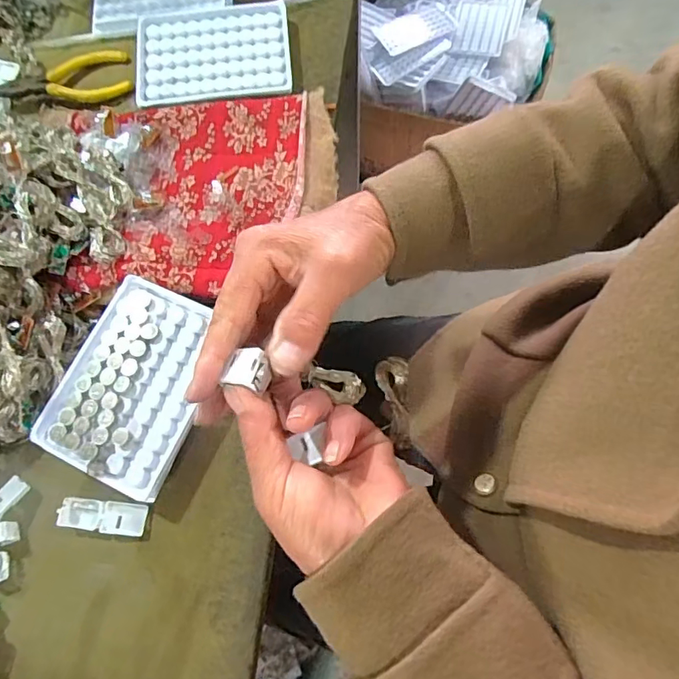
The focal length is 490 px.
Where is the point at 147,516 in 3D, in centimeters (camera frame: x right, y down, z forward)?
(-12.7, 11.7, 32.2)

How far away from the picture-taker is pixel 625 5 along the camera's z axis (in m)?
1.285

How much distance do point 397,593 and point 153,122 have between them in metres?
0.370

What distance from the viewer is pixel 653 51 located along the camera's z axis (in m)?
1.233

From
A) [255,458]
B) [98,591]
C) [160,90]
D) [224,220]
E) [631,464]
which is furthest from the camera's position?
[160,90]

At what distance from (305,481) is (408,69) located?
829 millimetres

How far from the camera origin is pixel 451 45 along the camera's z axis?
2.807ft

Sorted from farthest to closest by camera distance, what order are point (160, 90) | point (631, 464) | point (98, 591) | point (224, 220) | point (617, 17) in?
point (617, 17)
point (160, 90)
point (224, 220)
point (98, 591)
point (631, 464)

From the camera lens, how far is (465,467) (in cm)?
35.4

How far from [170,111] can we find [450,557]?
371mm

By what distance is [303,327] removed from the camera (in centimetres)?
23.7

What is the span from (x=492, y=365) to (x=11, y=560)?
1.190 feet

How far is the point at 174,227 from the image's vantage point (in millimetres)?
365

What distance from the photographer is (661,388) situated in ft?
0.671

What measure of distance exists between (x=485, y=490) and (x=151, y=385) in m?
0.234

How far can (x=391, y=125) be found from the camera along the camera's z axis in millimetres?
920

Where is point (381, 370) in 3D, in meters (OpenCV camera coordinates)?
(0.025, 0.019, 0.302)

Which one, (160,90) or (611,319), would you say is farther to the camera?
(160,90)

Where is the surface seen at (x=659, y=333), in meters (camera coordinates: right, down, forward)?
(0.131, -0.003, 0.207)

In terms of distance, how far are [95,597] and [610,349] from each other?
329 millimetres

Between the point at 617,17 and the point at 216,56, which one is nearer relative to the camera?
the point at 216,56

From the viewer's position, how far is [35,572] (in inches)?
12.37

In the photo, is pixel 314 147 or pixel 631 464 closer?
pixel 631 464
